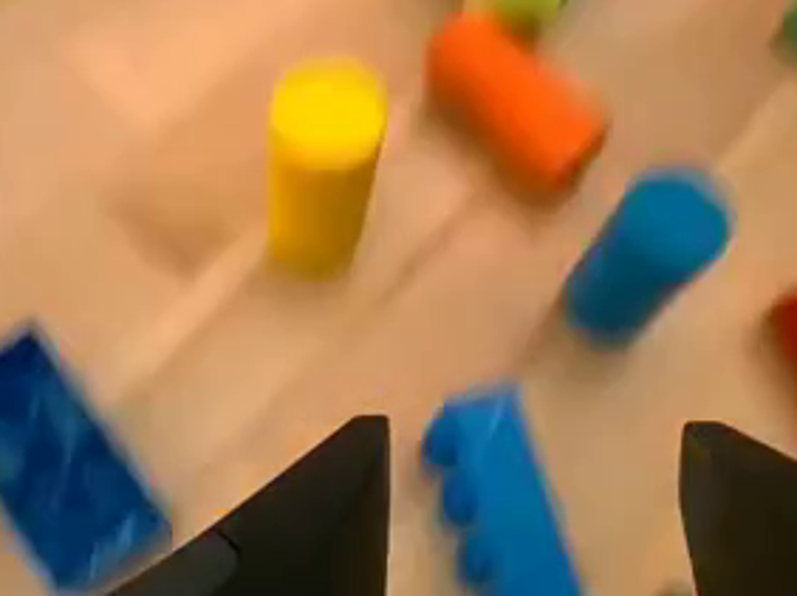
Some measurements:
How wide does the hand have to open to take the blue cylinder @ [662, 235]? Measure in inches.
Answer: 1.0 in
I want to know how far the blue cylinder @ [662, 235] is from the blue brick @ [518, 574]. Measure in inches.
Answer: 3.7 in
